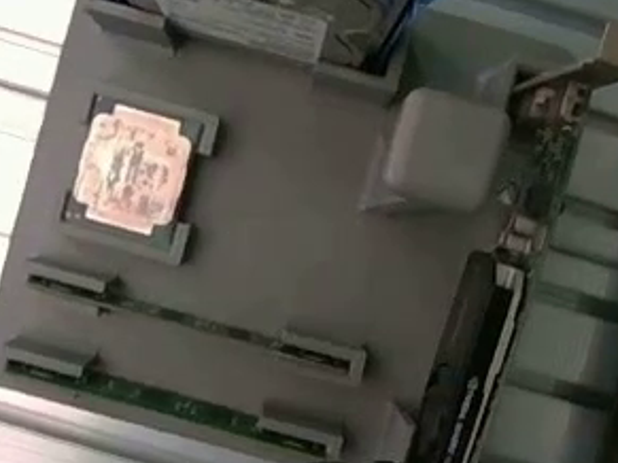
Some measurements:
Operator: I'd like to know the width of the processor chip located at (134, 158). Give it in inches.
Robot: 1.7 inches
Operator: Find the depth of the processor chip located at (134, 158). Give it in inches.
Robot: 13.7 inches
